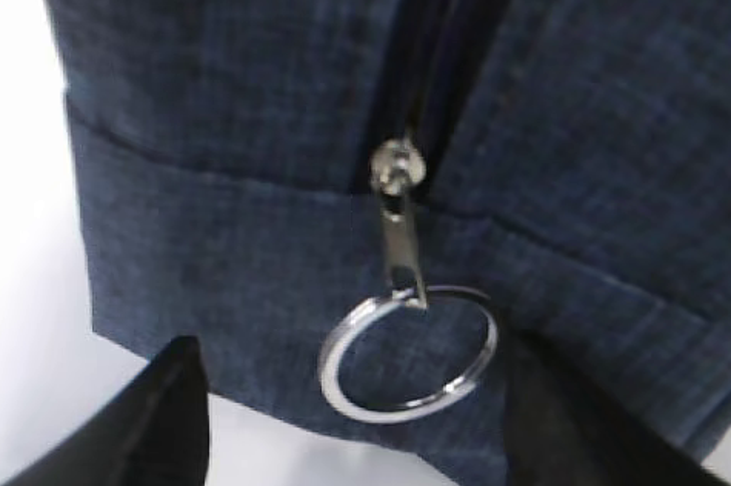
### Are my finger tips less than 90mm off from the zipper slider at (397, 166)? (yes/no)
yes

